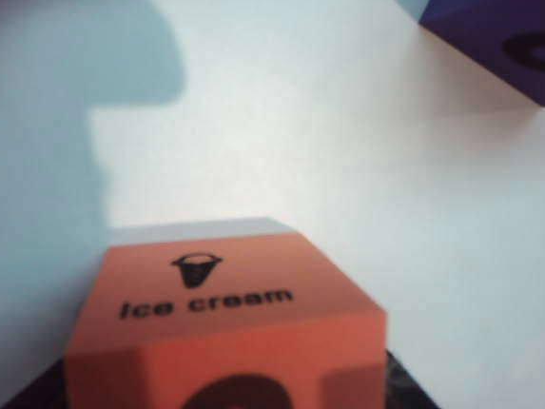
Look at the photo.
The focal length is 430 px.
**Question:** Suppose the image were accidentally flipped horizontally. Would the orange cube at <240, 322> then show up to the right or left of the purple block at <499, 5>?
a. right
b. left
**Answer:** a

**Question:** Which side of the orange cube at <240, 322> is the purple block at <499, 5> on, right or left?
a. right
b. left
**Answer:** a

